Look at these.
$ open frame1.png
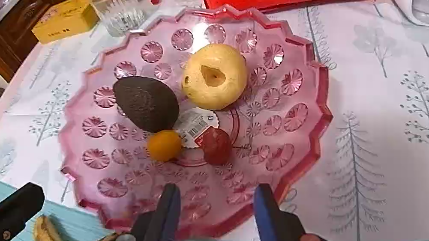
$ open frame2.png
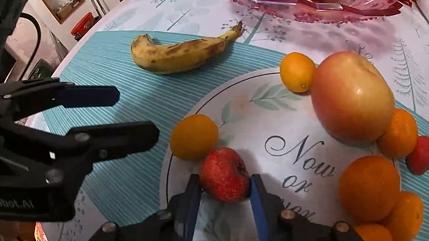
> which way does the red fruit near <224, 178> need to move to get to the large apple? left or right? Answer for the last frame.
Right
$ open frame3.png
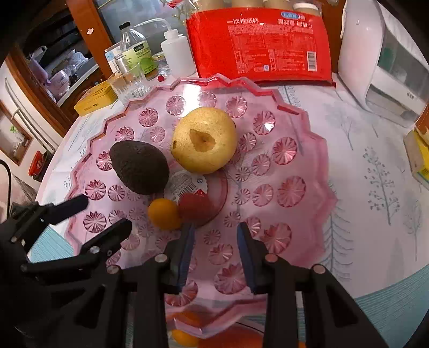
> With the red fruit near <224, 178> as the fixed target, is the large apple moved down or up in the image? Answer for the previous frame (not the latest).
Down
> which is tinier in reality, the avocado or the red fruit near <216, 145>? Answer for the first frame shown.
The red fruit
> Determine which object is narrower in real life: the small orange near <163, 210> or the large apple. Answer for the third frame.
The small orange
